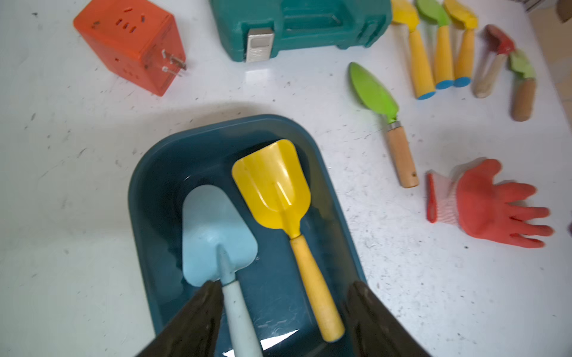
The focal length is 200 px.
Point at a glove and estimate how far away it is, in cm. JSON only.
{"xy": [495, 207], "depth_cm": 30.5}
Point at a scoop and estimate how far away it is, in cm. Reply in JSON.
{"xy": [271, 185], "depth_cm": 21.5}
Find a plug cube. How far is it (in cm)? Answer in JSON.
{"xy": [124, 43], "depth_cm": 17.7}
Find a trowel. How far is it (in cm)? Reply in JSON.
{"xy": [216, 235], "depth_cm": 20.6}
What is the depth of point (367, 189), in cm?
27.7
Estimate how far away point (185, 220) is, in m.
0.197
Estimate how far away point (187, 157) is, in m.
0.197
